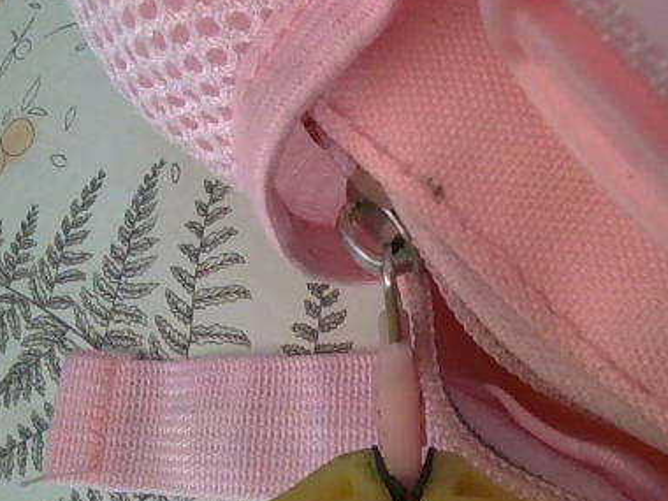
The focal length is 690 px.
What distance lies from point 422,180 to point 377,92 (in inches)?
0.40

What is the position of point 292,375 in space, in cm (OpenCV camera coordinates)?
(-0.7, 2.3, 13.0)

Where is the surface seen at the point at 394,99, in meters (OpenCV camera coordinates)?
(0.006, -0.015, 0.068)

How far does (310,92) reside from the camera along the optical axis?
6.7 centimetres

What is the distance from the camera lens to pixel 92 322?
0.515 feet

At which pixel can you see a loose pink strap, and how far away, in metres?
[215, 417], 0.135 metres

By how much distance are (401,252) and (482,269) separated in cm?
3.4

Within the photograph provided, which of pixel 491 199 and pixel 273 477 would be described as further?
pixel 273 477

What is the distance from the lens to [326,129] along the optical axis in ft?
0.240

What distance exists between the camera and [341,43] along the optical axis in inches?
2.53

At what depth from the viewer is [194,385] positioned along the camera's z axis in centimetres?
14.0

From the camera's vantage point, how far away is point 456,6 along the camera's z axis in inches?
2.56

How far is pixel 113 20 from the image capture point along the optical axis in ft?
0.250

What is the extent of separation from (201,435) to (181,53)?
3.34 inches

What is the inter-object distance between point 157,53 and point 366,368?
0.228 ft

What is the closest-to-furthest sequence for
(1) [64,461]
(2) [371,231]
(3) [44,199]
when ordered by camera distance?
(2) [371,231] < (1) [64,461] < (3) [44,199]

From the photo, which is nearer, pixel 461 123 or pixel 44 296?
pixel 461 123

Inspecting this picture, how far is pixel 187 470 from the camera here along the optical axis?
0.441 feet
